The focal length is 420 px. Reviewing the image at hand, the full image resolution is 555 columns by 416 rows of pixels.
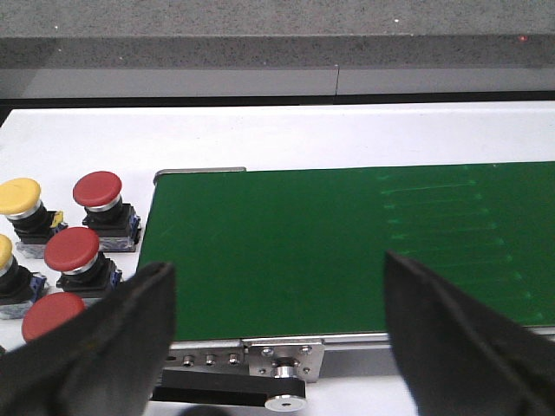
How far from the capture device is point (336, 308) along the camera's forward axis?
10.99 inches

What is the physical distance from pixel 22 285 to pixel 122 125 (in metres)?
0.241

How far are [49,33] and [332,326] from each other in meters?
0.442

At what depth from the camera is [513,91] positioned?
1.791 feet

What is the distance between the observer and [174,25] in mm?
489

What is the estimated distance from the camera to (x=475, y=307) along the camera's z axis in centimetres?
8.4

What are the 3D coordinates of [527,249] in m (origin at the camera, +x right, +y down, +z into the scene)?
(0.180, 0.044, 0.309)

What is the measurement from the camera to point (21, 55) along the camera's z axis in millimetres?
492

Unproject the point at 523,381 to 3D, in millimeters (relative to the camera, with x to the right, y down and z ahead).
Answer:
(37, 29, 64)

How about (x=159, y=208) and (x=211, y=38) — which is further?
(x=211, y=38)

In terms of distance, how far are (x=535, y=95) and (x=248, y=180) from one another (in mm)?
416

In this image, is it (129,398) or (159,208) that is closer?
(129,398)

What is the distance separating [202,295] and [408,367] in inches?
8.22

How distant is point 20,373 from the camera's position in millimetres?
62

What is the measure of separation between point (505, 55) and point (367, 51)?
0.531 ft

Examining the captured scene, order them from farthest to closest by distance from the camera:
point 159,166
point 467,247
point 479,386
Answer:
point 159,166 > point 467,247 > point 479,386

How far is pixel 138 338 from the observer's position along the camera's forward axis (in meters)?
0.087

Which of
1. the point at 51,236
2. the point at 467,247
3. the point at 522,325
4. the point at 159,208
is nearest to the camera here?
the point at 522,325

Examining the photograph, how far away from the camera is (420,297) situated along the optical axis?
0.094m

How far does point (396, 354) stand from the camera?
0.103 m

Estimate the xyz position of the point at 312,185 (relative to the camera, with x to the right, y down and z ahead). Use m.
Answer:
(0.029, -0.002, 0.355)

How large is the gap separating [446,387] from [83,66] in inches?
20.88

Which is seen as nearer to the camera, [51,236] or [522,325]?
[522,325]
